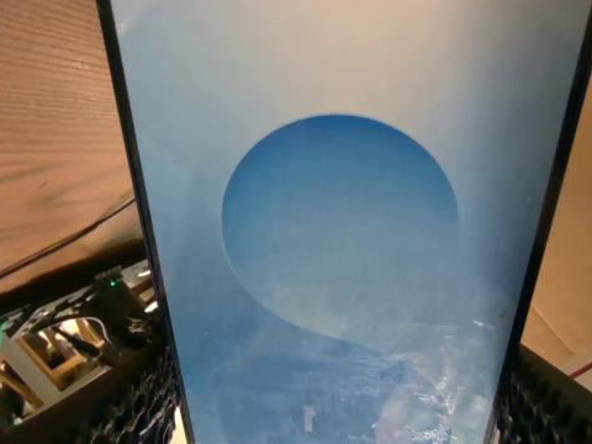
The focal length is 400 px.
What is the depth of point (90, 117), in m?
0.268
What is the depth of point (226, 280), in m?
0.082
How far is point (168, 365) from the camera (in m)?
0.088
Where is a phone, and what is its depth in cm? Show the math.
Pixel: (348, 127)
Edge pixels: (143, 222), (549, 222)
Size in pixels = 549 - 143 = 406 px
Physical size ~ 7.8 cm
Distance = focal length * physical size / size in pixels = 400 * 7.8 / 406 = 7.7 cm
